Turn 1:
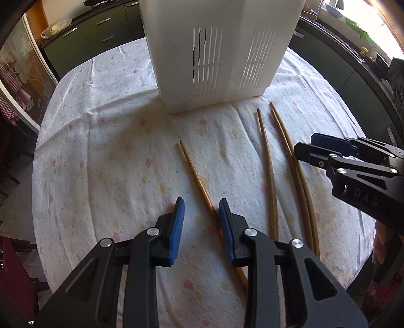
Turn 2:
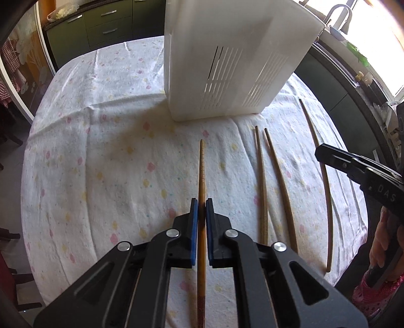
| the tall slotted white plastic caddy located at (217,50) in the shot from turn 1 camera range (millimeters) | 101 |
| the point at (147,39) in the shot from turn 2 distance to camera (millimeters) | 258 |
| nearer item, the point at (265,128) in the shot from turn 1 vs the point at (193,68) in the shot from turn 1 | point at (193,68) in the shot from turn 1 |
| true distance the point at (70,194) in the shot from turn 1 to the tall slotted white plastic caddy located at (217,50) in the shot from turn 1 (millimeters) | 205 |
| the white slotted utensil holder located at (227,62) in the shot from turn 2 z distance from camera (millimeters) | 107 |
